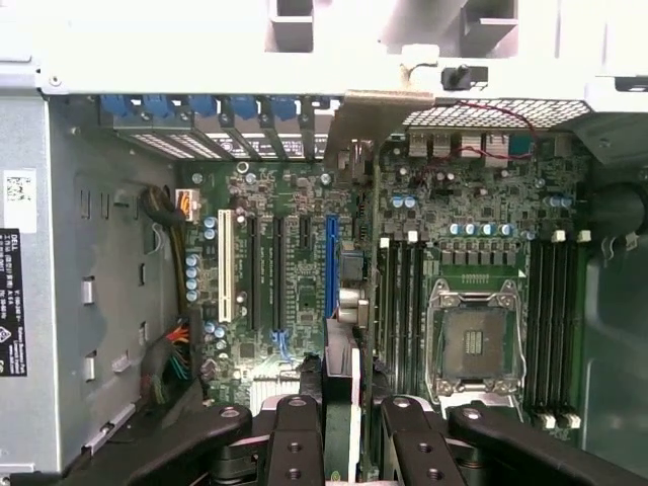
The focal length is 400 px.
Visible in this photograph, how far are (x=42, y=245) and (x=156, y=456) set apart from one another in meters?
0.130

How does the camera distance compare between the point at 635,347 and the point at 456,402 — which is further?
the point at 456,402

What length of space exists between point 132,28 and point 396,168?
0.799 feet

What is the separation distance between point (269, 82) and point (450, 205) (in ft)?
0.655

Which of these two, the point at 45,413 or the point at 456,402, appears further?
the point at 456,402

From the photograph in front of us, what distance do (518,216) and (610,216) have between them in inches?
2.43

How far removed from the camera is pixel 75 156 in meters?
0.183

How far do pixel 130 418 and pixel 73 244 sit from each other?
11.1 centimetres

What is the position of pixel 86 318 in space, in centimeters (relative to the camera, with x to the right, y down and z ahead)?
(-11.6, 3.5, 19.5)

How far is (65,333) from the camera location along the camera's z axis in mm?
178

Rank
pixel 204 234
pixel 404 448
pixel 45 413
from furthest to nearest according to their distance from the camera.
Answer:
1. pixel 204 234
2. pixel 45 413
3. pixel 404 448

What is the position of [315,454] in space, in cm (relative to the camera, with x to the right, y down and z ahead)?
(-0.2, 4.3, 8.2)

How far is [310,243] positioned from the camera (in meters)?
0.312

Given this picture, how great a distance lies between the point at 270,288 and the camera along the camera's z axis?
1.033 feet

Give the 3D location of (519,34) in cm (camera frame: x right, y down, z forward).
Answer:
(16.4, -17.7, 32.8)

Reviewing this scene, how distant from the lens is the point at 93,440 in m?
0.198

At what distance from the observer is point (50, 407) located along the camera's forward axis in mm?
173

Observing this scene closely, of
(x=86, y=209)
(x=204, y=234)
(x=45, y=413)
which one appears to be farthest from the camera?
(x=204, y=234)

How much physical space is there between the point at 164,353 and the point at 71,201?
121 millimetres

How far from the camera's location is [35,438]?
17.3 centimetres

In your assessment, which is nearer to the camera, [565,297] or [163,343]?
[163,343]

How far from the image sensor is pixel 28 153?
0.166m

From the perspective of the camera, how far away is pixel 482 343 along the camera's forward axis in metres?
0.320
